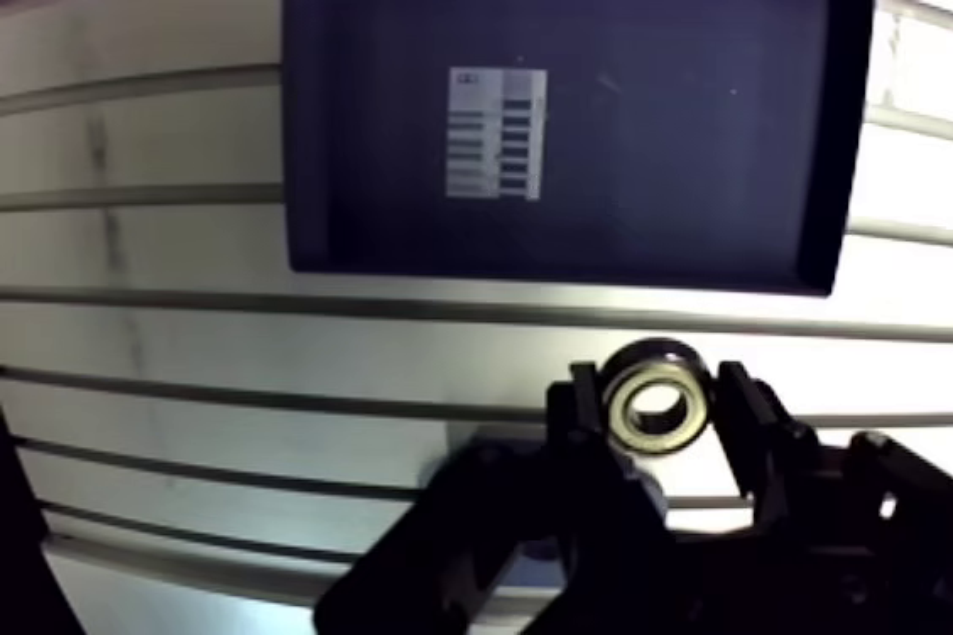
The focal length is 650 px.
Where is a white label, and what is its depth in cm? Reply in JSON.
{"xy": [499, 95], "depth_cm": 22.9}
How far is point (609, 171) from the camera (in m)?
0.242
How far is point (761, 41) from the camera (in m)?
0.222
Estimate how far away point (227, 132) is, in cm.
23.7
